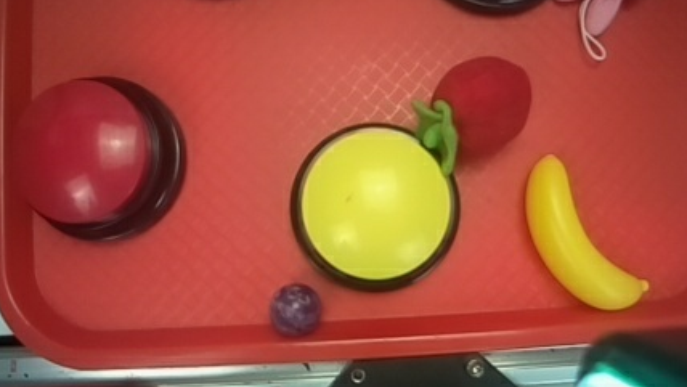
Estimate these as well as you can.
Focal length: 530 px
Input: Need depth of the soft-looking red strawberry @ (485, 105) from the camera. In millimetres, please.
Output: 245 millimetres
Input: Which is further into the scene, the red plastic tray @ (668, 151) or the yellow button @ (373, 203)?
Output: The red plastic tray
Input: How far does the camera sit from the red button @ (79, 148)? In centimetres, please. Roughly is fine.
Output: 24 centimetres
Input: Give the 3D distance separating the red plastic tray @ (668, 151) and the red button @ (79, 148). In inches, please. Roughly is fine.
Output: 12 inches
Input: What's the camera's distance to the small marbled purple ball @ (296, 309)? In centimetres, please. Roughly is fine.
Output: 26 centimetres
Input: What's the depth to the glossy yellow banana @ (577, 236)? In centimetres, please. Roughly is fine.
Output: 26 centimetres
